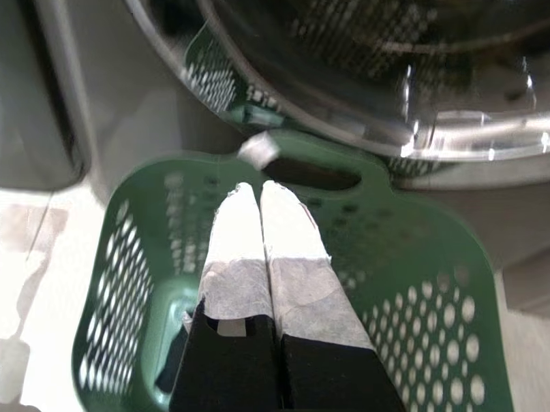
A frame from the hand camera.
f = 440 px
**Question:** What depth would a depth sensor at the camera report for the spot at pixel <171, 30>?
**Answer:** 0.333 metres.

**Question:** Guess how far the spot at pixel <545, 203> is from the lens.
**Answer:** 0.530 metres.

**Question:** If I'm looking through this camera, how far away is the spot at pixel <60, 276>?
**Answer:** 0.639 metres.

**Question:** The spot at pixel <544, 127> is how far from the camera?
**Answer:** 0.388 metres.

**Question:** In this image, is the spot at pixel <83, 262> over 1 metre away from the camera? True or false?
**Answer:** False.

